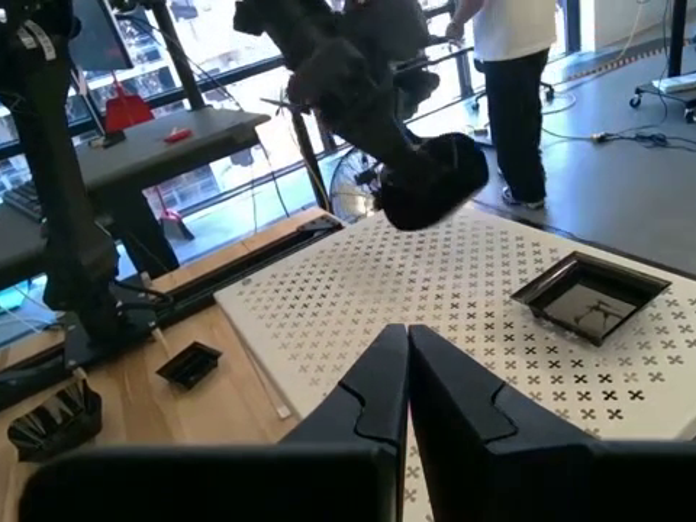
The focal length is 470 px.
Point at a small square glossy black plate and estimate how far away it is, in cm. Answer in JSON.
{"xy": [189, 367], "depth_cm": 56.5}
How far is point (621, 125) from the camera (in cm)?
322.0
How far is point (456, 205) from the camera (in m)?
0.384
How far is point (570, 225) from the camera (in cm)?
232.4
